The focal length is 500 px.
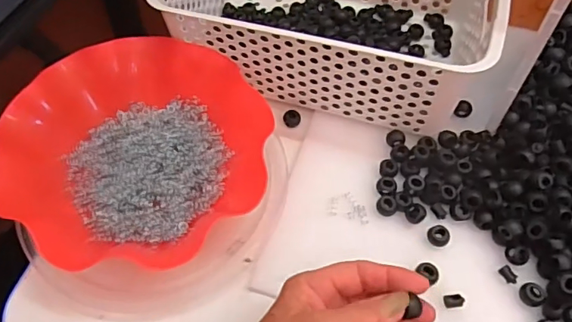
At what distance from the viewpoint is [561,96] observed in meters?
0.45

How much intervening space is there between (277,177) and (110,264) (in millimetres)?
161

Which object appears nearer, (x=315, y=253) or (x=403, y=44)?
(x=315, y=253)

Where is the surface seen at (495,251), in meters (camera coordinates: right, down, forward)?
(0.173, 0.074, 0.426)

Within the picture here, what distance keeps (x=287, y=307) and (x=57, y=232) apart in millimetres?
180

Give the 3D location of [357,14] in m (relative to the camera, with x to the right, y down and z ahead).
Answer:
(0.083, -0.170, 0.573)

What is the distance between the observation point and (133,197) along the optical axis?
1.395 ft

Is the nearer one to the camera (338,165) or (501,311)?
(501,311)

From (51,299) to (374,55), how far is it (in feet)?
1.07

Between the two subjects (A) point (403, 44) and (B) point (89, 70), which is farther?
(A) point (403, 44)

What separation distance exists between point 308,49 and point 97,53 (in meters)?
0.20

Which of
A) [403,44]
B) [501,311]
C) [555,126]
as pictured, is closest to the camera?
[501,311]

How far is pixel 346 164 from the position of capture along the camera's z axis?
0.46 metres

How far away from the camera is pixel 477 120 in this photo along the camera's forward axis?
1.649 feet

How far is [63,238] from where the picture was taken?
1.190ft

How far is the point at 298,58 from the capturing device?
0.44 metres

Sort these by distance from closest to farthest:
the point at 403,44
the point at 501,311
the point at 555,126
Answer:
the point at 501,311 → the point at 555,126 → the point at 403,44

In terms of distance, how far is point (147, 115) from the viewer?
0.47m

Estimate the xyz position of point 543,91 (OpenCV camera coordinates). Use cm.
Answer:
(22.9, -6.3, 45.2)

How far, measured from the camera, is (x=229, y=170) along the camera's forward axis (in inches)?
17.63

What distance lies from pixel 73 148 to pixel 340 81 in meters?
0.26

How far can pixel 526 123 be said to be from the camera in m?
0.45

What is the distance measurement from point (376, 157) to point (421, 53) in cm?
14.6
